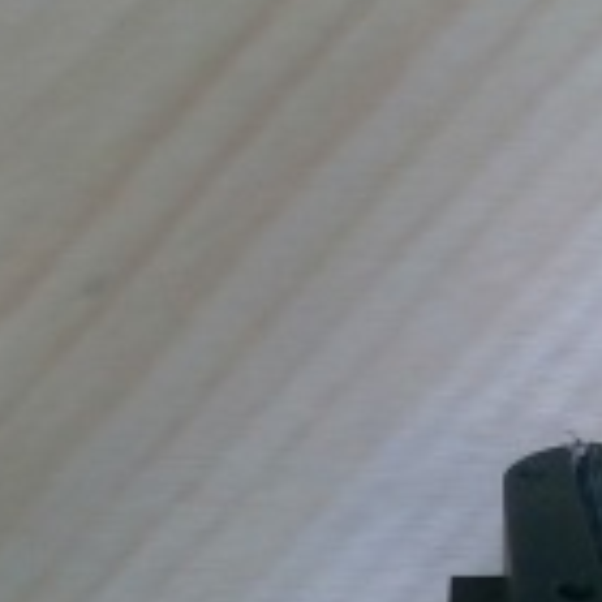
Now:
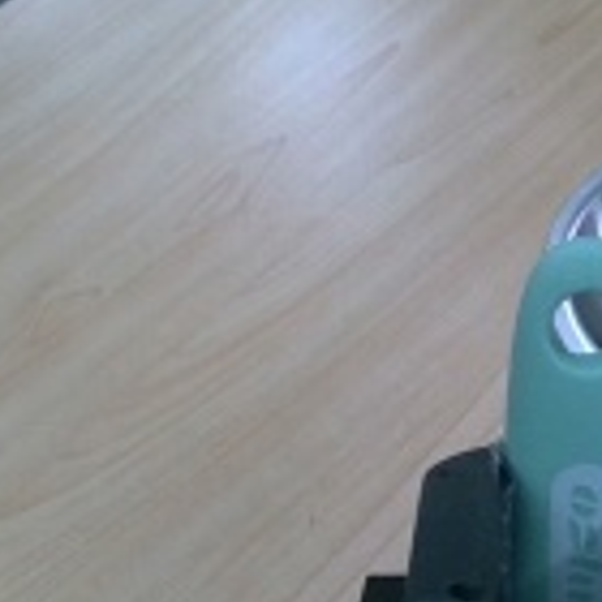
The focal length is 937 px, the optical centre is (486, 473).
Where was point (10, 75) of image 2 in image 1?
out of view
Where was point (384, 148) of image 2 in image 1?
out of view
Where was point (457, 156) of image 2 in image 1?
out of view
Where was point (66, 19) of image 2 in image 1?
out of view
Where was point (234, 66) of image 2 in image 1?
out of view
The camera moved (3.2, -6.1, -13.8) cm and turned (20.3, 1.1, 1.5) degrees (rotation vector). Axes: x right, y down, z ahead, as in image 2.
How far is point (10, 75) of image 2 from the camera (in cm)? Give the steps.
Match in image 1: out of view, so can't triangulate
Estimated depth ≈ 42.0 cm
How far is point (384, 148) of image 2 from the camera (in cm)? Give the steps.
Match in image 1: out of view, so can't triangulate
Estimated depth ≈ 37.7 cm
